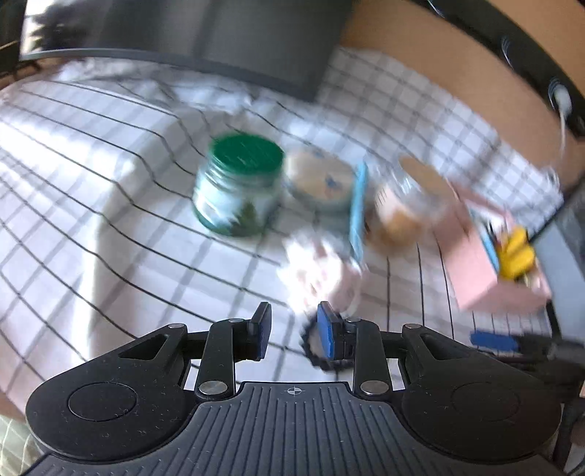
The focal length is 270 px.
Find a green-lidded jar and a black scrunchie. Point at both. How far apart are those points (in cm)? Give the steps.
Green-lidded jar: pixel (238, 187), depth ≈ 21.0 cm
Black scrunchie: pixel (311, 352), depth ≈ 21.5 cm
Difference across the image ≈ 14.7 cm
Depth difference = 21.5 - 21.0 = 0.5 cm
Total distance = √(difference across the image² + depth difference²) = √(14.7² + 0.5²) = 14.7 cm
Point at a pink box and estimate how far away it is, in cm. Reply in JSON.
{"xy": [475, 264], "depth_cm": 28.8}
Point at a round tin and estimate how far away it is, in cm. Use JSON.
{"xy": [318, 179], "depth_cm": 31.1}
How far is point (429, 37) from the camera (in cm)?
32.1
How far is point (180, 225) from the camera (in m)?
0.257
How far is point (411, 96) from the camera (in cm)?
40.0
